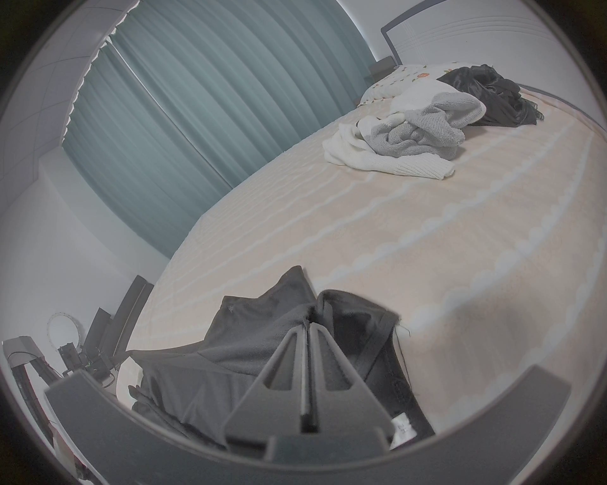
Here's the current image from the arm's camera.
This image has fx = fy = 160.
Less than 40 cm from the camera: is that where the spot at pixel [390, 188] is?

Yep.

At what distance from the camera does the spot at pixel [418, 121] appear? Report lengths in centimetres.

17.2 cm.

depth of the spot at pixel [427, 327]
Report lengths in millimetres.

97 mm.

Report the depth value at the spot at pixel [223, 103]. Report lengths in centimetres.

101.5 cm.

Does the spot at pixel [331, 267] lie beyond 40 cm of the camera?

Nope.

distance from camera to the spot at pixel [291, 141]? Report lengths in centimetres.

129.4 cm.

